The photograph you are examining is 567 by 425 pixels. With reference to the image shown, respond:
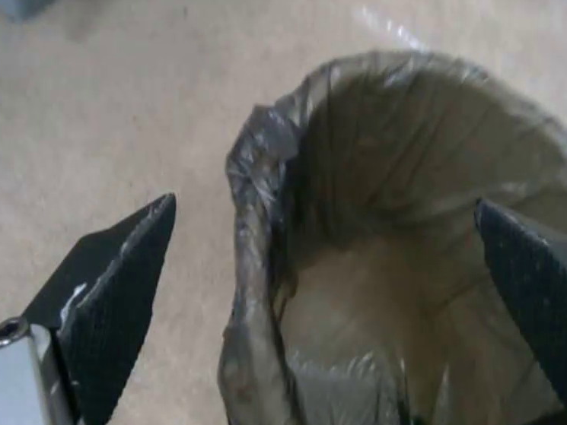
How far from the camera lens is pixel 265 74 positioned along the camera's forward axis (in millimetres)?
533

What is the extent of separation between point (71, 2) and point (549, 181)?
54.9 cm

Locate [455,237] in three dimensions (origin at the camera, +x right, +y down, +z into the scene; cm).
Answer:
(13.5, 1.5, 29.3)

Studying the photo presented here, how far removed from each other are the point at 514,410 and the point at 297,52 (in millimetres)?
442

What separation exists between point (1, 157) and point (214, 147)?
0.22 metres

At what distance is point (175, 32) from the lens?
20.27 inches

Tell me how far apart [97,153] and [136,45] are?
0.471ft

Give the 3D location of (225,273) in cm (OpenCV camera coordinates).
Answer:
(-6.0, 4.8, 38.9)

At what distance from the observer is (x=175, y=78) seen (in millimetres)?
481

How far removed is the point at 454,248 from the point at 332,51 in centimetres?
36.5

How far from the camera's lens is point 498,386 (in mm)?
284

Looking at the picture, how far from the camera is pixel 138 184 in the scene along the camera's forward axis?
401 millimetres

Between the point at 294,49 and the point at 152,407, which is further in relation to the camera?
the point at 294,49

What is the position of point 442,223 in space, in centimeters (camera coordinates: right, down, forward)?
(12.6, 0.7, 29.6)

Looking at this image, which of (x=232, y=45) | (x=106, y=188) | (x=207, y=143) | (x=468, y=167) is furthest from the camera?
(x=232, y=45)

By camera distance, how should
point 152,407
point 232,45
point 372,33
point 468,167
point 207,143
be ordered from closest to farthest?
point 468,167, point 152,407, point 207,143, point 232,45, point 372,33

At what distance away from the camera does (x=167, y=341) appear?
0.34 metres

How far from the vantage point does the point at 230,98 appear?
495 millimetres

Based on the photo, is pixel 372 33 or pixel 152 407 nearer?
pixel 152 407

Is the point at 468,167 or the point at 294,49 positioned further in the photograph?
the point at 294,49

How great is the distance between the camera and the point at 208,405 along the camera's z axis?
32.6 cm

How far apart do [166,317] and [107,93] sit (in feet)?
0.74

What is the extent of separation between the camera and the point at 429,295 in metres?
0.33
